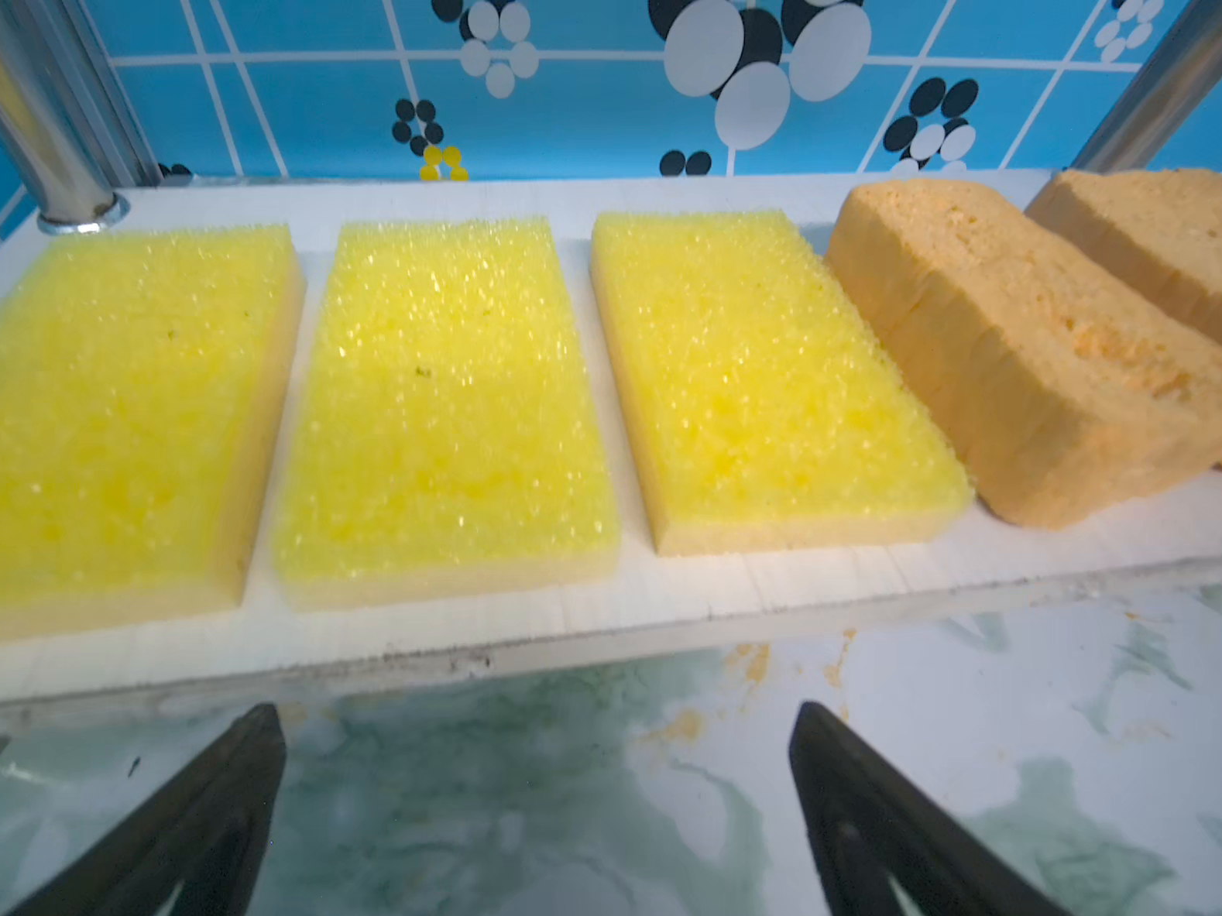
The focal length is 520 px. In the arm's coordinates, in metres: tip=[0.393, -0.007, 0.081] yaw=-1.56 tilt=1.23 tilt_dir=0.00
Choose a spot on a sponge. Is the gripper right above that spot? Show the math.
Sponge: pixel (788, 450)
Where the gripper would land: (523, 813)
Offset right in the image ≈ 0.058 m
Offset up in the image ≈ 0.049 m
Image right, in the arm's axes = (cos(yaw), sin(yaw)) = (cos(-1.56), sin(-1.56)) = (0.011, -1.000)
Image up, in the arm's axes = (-sin(yaw), cos(yaw)) = (1.000, 0.011)
Move = offset right × image right + offset up × image up = 0.058 × (0.011, -1.000) + 0.049 × (1.000, 0.011) = (0.050, -0.057) m
Target = tip + move = (0.393, -0.007) + (0.050, -0.057) = (0.443, -0.064) m
Length of the move = √(0.050² + (-0.057)²) = 0.076 m
Lined up (within 0.02 m)? 0.076 ≥ 0.02, so no
